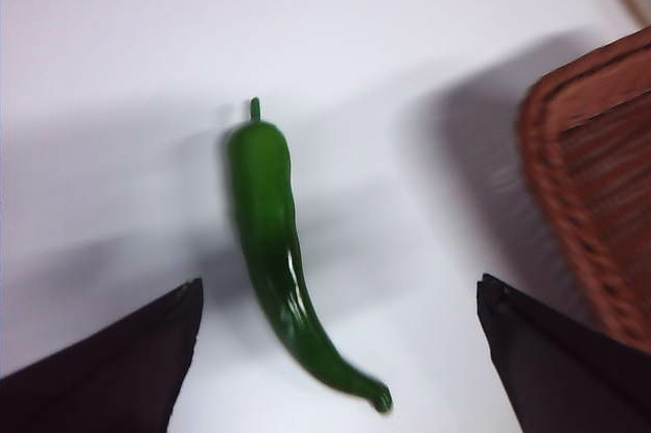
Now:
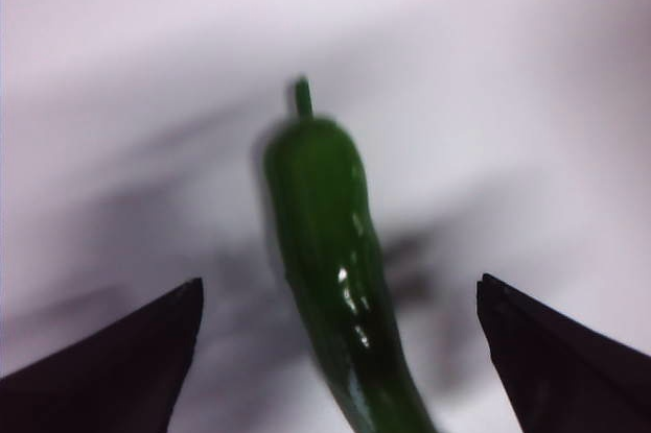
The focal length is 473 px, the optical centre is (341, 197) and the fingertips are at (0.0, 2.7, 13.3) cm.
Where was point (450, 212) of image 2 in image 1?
[343, 200]
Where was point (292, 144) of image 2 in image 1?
[249, 137]
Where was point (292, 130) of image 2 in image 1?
[246, 126]
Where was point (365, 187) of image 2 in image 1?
[289, 166]
